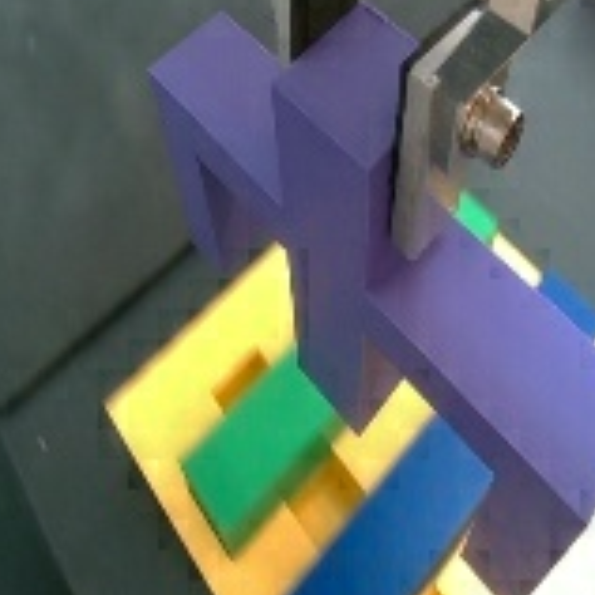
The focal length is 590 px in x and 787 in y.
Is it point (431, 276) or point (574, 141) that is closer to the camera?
point (431, 276)

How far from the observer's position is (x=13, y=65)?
0.381m

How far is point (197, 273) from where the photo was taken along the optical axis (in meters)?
0.437

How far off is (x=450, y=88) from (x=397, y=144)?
2.1 centimetres

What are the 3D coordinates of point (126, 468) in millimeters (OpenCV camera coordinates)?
(-106, 80, 375)

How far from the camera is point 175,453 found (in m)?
0.320

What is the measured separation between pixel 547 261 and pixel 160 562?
30.3 centimetres

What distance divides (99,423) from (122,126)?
0.498 feet

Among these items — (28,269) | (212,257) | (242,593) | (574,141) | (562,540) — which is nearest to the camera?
(562,540)

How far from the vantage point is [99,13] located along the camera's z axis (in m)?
0.400

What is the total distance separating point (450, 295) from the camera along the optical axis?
15.2 centimetres

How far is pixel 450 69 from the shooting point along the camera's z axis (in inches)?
4.39

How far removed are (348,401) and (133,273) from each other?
259mm

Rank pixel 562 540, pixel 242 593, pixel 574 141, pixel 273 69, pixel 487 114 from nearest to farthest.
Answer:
pixel 487 114 < pixel 562 540 < pixel 273 69 < pixel 242 593 < pixel 574 141

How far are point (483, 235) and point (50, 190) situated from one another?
27.8cm

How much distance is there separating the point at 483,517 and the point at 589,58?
45.4 cm

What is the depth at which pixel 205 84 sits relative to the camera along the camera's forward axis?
0.192m

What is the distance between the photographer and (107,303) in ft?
1.365

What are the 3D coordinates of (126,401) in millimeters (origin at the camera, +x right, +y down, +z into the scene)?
(-95, 43, 335)

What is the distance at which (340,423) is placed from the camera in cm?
30.8

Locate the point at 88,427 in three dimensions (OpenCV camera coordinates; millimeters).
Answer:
(-135, 63, 389)

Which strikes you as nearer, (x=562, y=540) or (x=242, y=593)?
(x=562, y=540)

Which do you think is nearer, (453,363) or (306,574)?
(453,363)
